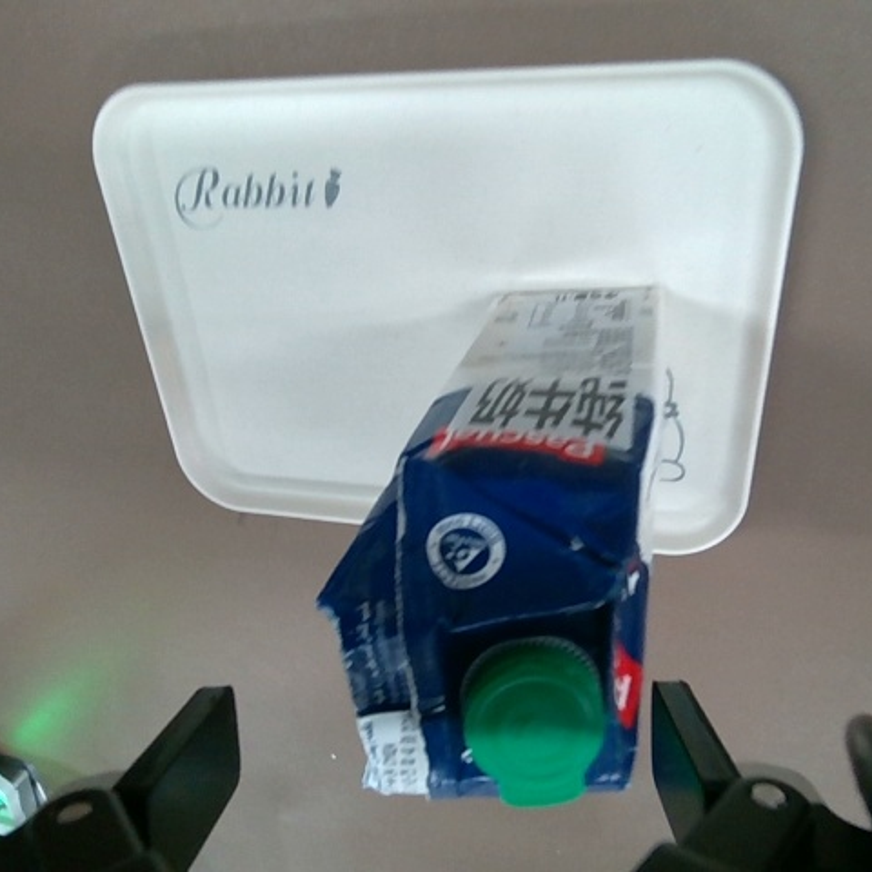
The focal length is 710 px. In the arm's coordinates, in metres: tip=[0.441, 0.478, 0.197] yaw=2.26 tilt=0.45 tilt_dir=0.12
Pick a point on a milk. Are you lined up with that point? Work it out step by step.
Milk: at (513, 598)
Where the gripper would land: (445, 694)
Error right in the picture ~ 0.014 m
Error up in the picture ~ 0.028 m
Picture right, in the arm's axes = (cos(yaw), sin(yaw)) = (cos(2.26), sin(2.26)) = (-0.636, 0.772)
Picture up, in the arm's axes = (-sin(yaw), cos(yaw)) = (-0.772, -0.636)
Move = error right * picture right + error up * picture up = 0.014 * (-0.636, 0.772) + 0.028 * (-0.772, -0.636) = (-0.031, -0.007) m
New position = tip + move = (0.441, 0.478) + (-0.031, -0.007) = (0.410, 0.471) m
Length of the move = sqrt((-0.031)**2 + (-0.007)**2) = 0.032 m
Lined up (within 0.02 m)? 0.032 >= 0.02, so no
